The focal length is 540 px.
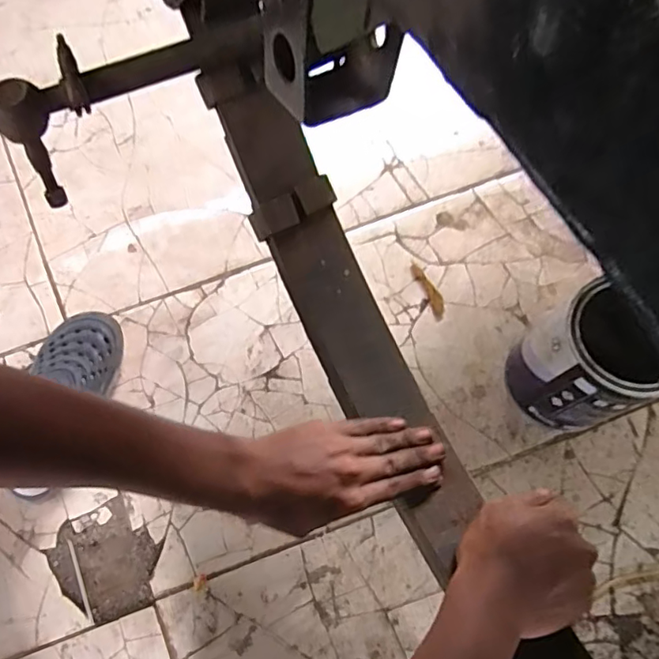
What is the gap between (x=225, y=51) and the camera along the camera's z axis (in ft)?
1.52

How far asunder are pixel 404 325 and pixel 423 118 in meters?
0.33

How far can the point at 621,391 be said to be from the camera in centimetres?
64.4

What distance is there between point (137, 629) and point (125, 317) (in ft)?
1.41

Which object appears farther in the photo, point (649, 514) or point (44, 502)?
point (649, 514)

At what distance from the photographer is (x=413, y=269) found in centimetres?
85.3

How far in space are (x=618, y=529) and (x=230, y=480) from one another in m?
0.57

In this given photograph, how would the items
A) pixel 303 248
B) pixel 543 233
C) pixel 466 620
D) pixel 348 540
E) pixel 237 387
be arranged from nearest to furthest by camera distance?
pixel 466 620, pixel 303 248, pixel 348 540, pixel 237 387, pixel 543 233

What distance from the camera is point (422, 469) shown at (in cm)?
46.7

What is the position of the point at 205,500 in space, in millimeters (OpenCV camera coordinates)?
(-92, 126, 374)

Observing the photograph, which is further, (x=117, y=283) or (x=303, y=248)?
(x=117, y=283)

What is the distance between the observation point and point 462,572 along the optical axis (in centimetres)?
41.6

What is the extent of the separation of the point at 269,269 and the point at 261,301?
0.05m

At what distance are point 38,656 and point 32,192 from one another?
665 millimetres

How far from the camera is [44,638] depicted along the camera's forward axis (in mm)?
555

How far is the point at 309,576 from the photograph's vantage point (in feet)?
2.13

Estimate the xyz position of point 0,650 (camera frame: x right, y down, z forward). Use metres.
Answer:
(-0.394, 0.382, 0.537)

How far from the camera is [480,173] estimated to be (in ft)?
3.06

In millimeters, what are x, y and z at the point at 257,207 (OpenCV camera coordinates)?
(-67, -102, 496)

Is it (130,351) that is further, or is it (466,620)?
(130,351)

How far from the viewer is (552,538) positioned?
1.396 feet

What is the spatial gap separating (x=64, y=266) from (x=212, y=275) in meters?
0.22

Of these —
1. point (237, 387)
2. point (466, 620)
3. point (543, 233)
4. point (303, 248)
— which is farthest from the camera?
point (543, 233)
